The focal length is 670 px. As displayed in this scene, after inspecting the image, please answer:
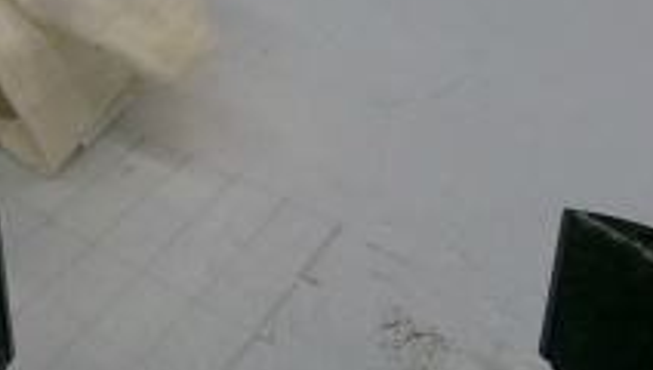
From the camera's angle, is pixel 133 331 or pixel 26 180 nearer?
pixel 133 331

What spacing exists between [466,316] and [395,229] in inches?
1.37

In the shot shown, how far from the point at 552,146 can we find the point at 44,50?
0.17 meters

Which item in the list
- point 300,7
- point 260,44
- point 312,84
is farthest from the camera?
point 300,7

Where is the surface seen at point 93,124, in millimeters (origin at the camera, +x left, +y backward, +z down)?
(81, -225, -21)

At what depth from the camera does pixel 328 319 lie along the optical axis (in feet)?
0.60

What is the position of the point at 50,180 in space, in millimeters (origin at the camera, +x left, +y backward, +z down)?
(92, -213, -2)

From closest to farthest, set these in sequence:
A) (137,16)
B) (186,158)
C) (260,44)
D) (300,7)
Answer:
(137,16) < (186,158) < (260,44) < (300,7)

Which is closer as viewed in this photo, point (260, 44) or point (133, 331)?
point (133, 331)

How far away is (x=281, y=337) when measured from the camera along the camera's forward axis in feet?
0.58

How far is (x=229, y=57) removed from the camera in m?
0.27

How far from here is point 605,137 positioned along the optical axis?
0.812 feet

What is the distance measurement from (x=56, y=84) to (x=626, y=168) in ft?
0.61

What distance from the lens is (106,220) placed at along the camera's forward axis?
0.20 metres

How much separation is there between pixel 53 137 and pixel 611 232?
0.570 ft

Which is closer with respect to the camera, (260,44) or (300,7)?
(260,44)

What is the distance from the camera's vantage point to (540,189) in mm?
226

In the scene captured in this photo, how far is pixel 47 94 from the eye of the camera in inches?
8.10

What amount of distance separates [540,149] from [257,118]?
0.10m

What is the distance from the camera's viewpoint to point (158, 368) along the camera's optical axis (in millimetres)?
165

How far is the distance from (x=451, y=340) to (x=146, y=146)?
0.12m

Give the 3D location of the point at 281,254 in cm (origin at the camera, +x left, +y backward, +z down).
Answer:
(1.4, -19.7, 2.0)

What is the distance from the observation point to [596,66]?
0.921ft
